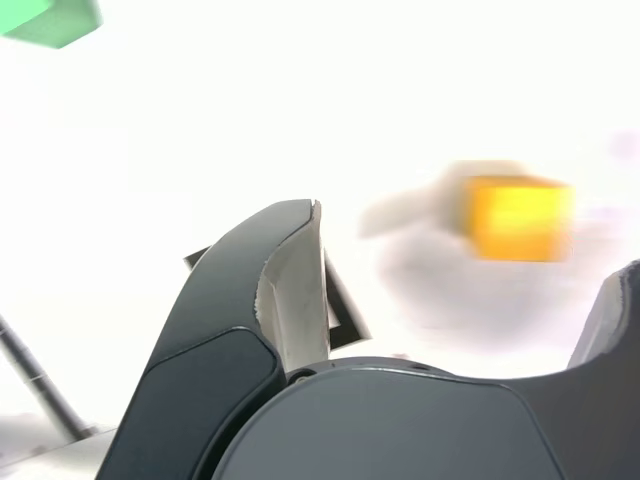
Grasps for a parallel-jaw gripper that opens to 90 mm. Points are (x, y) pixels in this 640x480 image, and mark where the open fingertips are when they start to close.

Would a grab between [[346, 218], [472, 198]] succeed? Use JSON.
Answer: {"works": false, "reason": "finger_hits_object"}

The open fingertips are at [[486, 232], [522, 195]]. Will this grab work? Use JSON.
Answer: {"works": false, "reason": "too_narrow"}

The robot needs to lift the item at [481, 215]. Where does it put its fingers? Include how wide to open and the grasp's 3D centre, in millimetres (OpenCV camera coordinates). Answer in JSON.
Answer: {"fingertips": [[435, 175], [562, 253]], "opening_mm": 89, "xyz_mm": [107, -15, 229]}

